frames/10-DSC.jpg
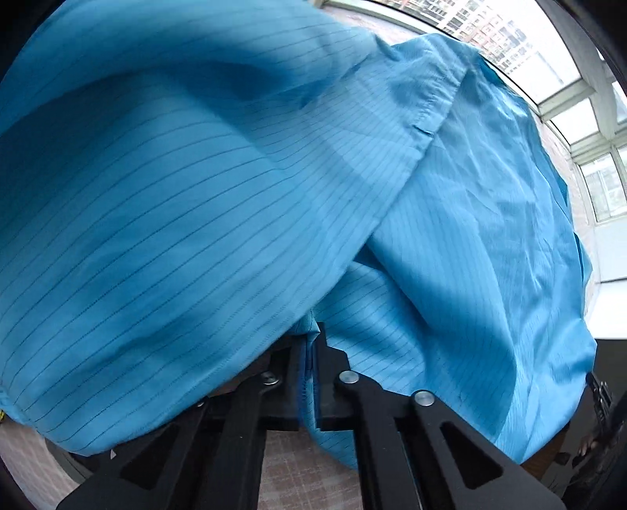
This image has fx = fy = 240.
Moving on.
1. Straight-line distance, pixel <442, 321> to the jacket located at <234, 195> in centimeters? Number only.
11.7
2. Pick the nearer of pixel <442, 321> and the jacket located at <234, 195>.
jacket located at <234, 195>
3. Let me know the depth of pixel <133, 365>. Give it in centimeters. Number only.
4.7
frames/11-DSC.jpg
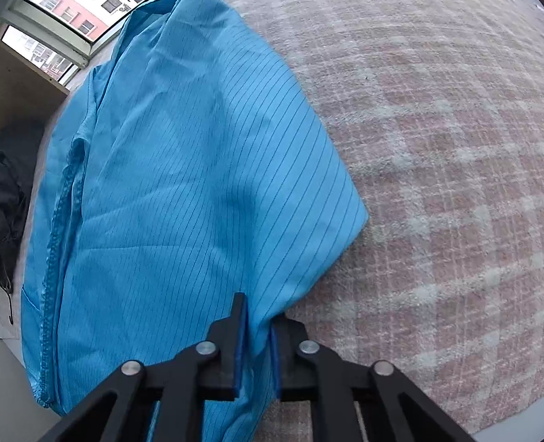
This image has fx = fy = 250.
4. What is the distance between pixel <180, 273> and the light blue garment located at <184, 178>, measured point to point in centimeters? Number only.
6.2
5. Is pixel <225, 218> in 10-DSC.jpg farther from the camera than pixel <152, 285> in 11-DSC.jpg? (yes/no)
no
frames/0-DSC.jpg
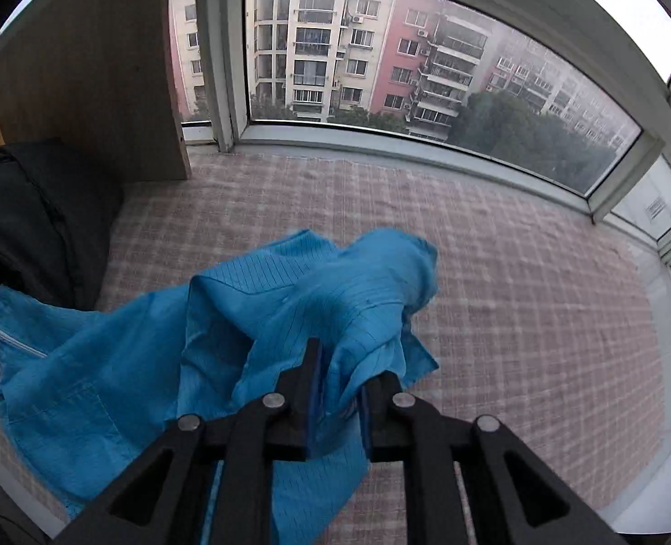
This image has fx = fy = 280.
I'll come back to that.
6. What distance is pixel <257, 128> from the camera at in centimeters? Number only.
43.7
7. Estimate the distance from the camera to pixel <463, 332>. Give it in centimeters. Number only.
30.0
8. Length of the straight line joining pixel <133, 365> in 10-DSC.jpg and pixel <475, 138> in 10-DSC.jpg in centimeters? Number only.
31.0
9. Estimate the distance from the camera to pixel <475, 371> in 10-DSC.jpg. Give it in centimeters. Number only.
10.5
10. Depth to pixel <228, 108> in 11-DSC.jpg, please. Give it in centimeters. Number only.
13.4
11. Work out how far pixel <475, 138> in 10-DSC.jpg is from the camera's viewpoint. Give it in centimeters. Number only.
18.7
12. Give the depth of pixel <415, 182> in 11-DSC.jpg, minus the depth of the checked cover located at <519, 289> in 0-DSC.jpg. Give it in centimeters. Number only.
-23.1
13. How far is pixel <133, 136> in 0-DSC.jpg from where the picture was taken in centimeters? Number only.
30.2
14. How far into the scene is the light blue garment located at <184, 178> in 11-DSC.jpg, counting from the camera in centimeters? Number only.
15.6
